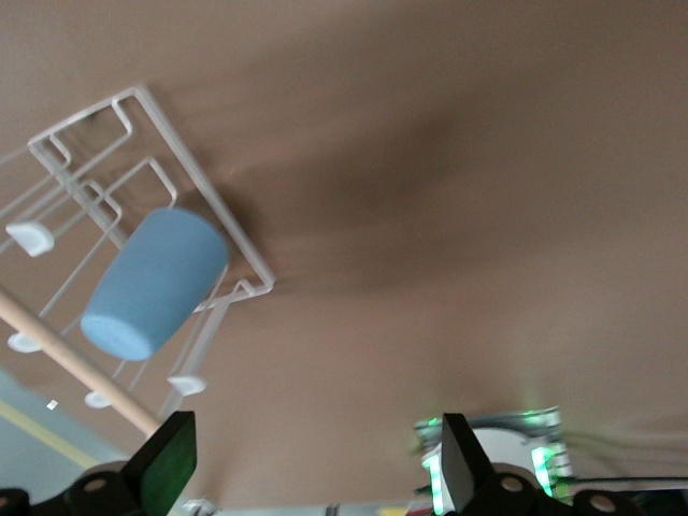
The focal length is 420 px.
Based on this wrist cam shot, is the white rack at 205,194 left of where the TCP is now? Yes
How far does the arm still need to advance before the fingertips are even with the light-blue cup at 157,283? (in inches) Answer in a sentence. Counting only the direction the gripper points, the light-blue cup at 157,283 is ahead of the jaw tips by 5.5 inches.
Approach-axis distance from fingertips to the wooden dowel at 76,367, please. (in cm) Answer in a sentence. Projected onto the approach axis, the distance from the fingertips to the wooden dowel at 76,367 comes to 13.0 centimetres.
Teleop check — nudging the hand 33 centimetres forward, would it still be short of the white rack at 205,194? No
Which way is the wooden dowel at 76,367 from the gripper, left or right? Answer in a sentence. Relative to the end effector, the wooden dowel at 76,367 falls on the left.
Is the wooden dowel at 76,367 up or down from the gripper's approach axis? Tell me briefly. You'd move down.
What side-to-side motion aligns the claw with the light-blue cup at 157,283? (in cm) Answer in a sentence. Measured sideways from the fingers, the position of the light-blue cup at 157,283 is 12.8 centimetres left.
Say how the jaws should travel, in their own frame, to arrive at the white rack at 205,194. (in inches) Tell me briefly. You'd move 4.9 inches left, 4.2 inches up and 9.4 inches forward.
